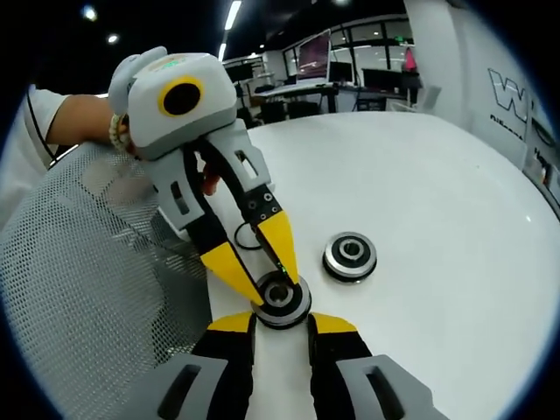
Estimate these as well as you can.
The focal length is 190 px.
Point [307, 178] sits 25cm from the camera.
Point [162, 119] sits 7cm from the camera.
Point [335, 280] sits 14cm from the camera.
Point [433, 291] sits 11cm from the camera.
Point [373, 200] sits 19cm from the camera.
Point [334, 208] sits 20cm from the camera.
